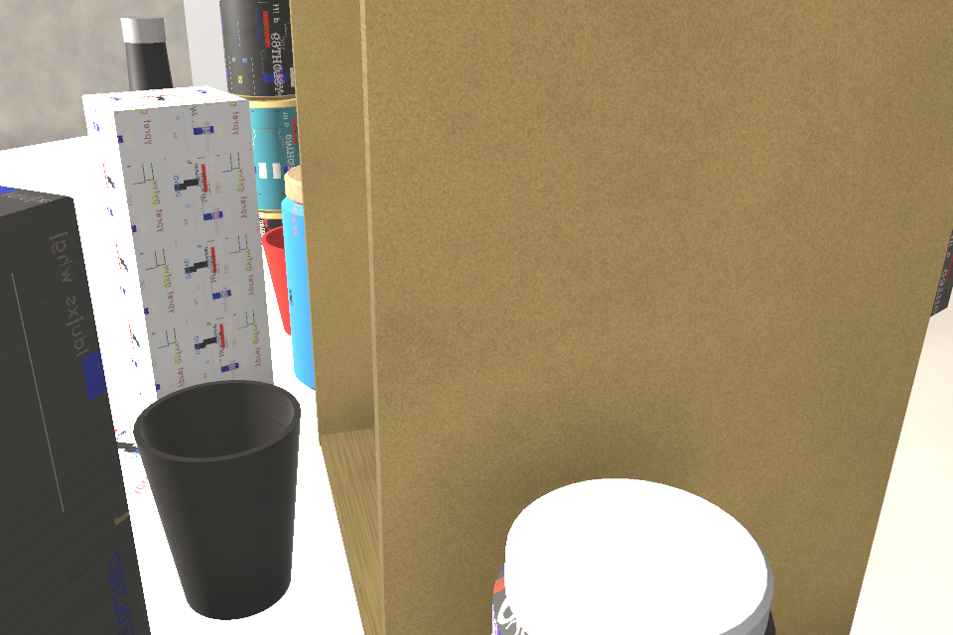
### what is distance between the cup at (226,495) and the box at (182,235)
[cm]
21.3

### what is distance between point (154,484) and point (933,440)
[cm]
46.4

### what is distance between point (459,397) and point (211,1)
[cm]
329.1

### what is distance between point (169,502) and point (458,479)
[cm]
14.2

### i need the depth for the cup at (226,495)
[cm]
34.7

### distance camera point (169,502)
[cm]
35.2

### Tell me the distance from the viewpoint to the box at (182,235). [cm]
50.4

